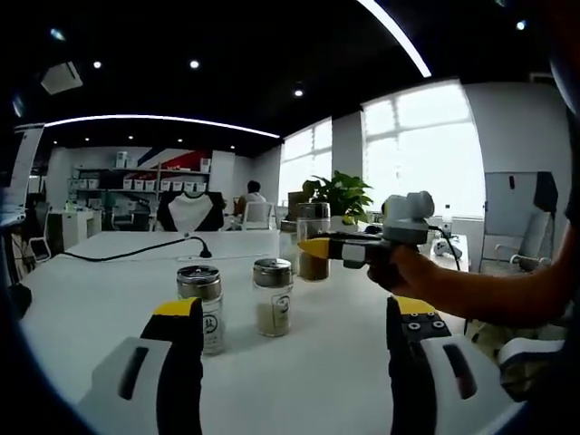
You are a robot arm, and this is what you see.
Which one is more distant from the lens: pixel <364, 112> or pixel <246, 234>? -> pixel <364, 112>
Compute the depth of pixel <447, 129> in camera coordinates. Use metres. Number only. -> 1.6
Which one is deeper in the image, pixel <398, 249> or pixel <287, 137>? -> pixel <287, 137>
How far from pixel <447, 129> is pixel <246, 234>? Use metres. Number only. -> 2.4
